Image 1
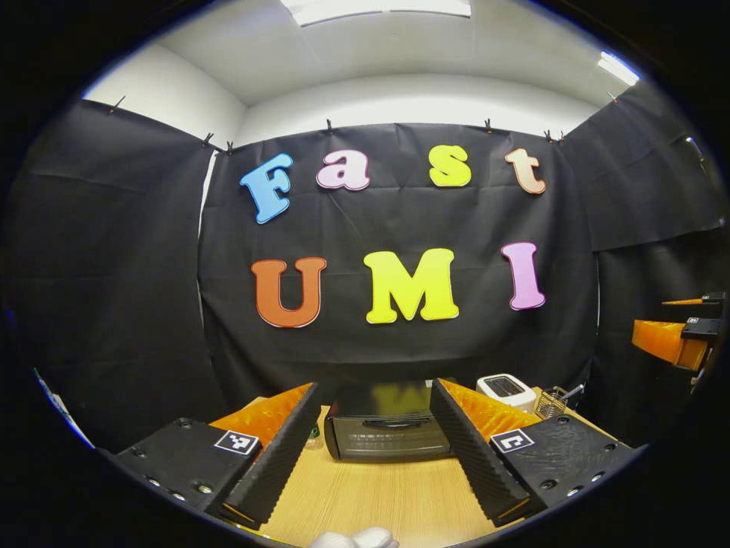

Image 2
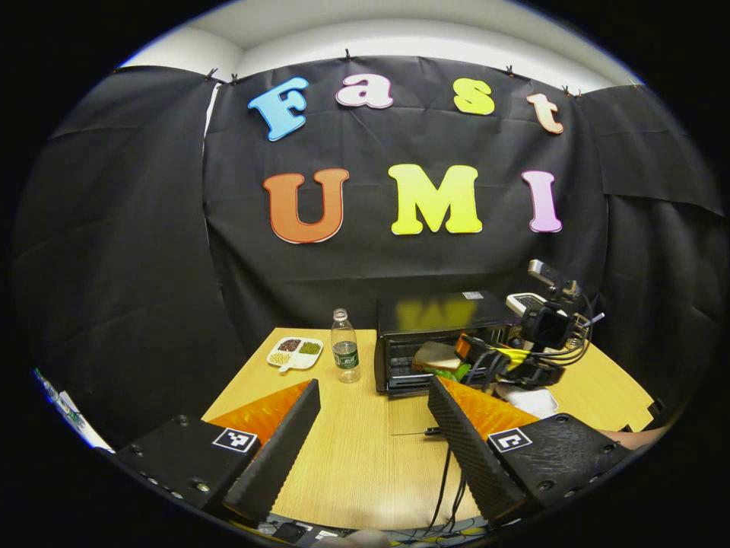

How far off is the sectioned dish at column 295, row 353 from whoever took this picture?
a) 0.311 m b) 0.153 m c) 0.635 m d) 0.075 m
c
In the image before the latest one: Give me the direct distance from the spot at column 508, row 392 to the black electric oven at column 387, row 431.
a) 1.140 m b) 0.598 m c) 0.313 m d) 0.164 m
c
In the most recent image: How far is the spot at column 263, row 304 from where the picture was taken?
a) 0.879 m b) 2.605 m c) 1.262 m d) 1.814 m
a
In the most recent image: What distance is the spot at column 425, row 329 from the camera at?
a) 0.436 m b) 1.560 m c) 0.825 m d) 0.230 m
a
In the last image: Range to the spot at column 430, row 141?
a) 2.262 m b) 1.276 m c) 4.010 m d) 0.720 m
d
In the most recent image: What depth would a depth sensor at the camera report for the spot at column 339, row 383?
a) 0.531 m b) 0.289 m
a
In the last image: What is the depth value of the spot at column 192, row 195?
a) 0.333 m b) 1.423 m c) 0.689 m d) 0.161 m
c
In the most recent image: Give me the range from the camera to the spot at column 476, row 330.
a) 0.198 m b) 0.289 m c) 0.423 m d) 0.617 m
c
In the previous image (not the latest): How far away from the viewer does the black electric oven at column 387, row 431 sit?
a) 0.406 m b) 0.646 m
a
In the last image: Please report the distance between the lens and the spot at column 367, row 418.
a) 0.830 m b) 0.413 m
b
